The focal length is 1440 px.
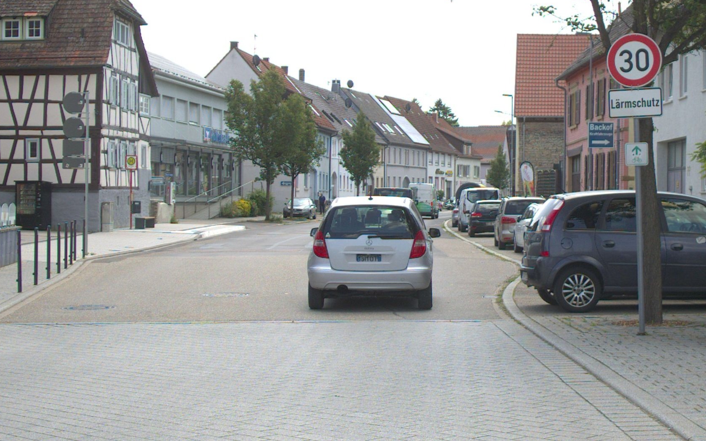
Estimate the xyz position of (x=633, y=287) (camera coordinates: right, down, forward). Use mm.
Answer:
(3731, 882, 19110)

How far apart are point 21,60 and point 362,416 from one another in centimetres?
4918

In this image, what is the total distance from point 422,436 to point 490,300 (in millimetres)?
13020

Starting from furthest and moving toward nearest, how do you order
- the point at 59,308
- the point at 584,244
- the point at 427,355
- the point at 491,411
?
the point at 59,308 > the point at 584,244 > the point at 427,355 > the point at 491,411

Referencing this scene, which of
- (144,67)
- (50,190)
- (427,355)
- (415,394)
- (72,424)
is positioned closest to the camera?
(72,424)

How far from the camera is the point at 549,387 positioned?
12005mm

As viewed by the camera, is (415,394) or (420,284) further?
(420,284)

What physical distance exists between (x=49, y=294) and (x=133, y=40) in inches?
1475

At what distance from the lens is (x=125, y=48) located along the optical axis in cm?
5784

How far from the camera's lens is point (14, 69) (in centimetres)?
5721

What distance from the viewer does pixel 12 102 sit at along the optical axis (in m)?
57.4

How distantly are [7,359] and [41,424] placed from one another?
489cm

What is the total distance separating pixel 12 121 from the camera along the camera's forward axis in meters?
57.4

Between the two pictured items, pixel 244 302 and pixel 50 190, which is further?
pixel 50 190

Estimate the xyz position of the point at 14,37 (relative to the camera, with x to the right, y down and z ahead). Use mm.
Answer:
(-13620, -7347, 57951)

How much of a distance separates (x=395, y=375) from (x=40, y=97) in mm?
46785

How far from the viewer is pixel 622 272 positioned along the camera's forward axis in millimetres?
19086

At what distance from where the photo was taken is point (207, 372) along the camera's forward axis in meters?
13.1

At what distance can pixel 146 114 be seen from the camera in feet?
204

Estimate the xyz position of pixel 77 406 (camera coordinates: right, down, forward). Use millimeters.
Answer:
(-2043, 1374, 10703)

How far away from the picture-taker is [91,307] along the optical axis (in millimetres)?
20816

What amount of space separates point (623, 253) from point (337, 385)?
8.00 m
